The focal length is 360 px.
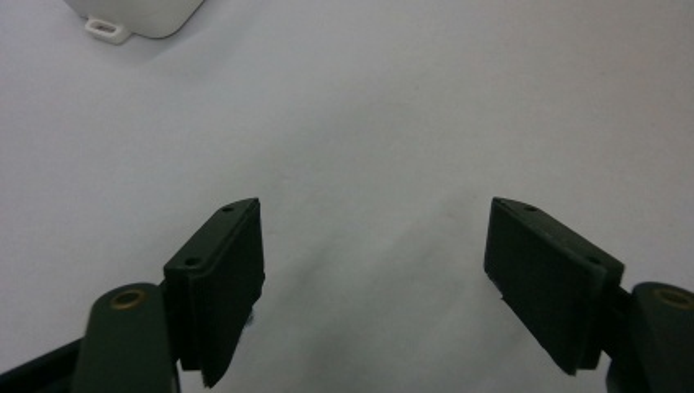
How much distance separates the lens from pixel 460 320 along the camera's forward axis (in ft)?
0.381

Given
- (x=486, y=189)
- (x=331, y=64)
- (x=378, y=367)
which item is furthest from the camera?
(x=331, y=64)

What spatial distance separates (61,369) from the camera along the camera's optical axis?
61 millimetres

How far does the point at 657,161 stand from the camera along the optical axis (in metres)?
0.135

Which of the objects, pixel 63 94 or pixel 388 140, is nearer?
pixel 388 140

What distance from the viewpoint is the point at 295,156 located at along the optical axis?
0.478 ft

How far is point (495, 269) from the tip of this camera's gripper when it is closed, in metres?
0.037

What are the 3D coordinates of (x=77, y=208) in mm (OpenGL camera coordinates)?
(-109, -5, -142)

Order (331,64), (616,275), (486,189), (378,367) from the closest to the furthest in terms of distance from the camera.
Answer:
1. (616,275)
2. (378,367)
3. (486,189)
4. (331,64)

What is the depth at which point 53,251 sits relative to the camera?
0.135m

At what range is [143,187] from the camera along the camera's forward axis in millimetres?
144

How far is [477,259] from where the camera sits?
12.4cm

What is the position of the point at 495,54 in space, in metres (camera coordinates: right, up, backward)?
(0.068, 0.065, -0.162)

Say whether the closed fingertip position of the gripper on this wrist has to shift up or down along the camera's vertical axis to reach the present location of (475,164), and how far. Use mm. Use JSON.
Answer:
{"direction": "up", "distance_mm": 20}

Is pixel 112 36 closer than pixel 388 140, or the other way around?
pixel 388 140

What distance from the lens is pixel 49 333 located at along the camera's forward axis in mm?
123

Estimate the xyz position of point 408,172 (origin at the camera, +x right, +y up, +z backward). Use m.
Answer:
(0.024, 0.009, -0.140)

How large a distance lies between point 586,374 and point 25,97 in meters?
0.251

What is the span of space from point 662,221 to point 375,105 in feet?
0.375

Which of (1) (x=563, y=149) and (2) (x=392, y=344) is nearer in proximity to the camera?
(2) (x=392, y=344)

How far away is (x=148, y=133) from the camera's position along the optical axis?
156 mm

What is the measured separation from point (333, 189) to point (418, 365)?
0.225ft

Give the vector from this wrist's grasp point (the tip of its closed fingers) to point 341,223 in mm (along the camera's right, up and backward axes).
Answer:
(-12, -2, -19)

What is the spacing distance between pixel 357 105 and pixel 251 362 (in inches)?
4.24

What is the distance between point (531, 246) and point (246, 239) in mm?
65

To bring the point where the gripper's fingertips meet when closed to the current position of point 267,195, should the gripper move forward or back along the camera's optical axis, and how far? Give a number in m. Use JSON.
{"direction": "forward", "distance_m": 0.025}

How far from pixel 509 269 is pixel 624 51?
0.454 ft
